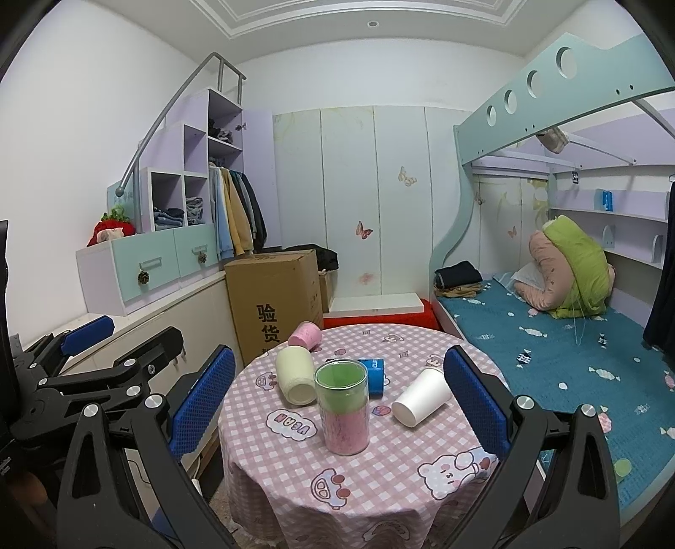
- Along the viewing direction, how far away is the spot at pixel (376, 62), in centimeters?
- 157.8 centimeters
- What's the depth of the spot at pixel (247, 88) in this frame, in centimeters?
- 171.1 centimeters
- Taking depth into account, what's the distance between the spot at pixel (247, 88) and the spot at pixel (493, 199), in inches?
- 87.3 inches
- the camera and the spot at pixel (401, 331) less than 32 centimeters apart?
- no
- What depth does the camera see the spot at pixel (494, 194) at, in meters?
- 1.696 meters
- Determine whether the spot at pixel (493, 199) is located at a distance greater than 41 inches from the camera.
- yes
